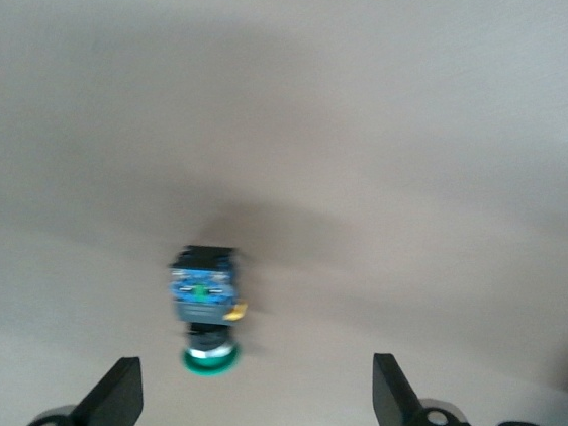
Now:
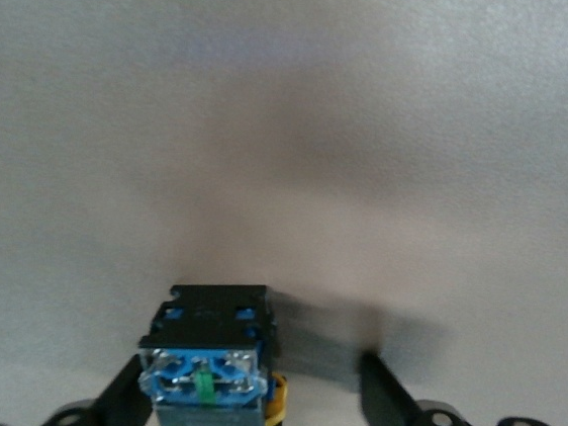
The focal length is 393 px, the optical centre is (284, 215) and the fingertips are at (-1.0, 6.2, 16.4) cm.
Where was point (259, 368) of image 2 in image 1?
[231, 284]
